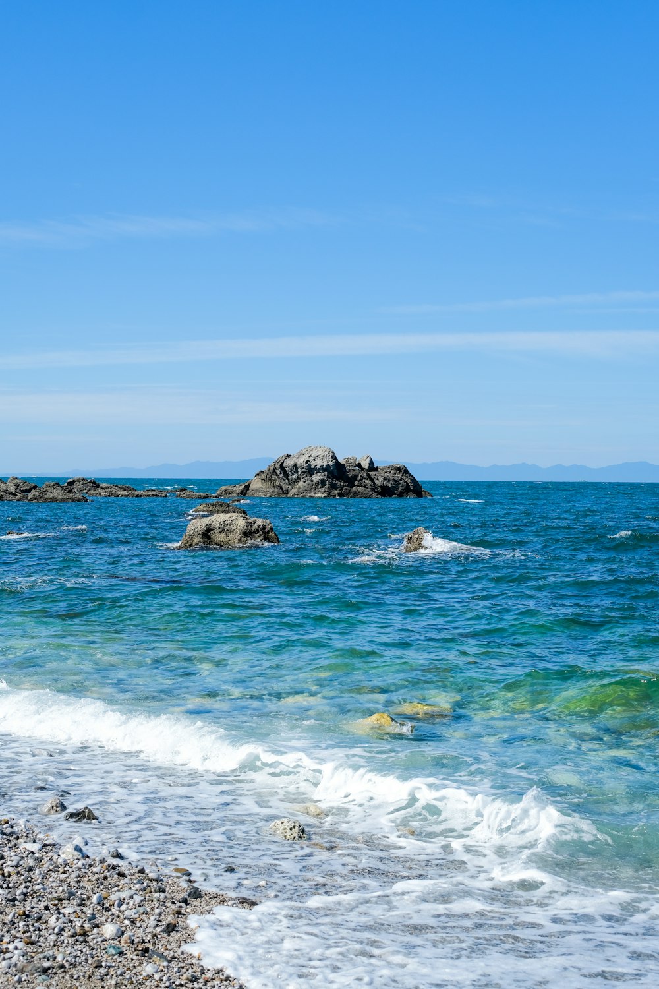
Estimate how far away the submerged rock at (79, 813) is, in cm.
768.4
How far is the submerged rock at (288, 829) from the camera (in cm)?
745.3
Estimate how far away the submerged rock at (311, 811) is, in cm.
818.0
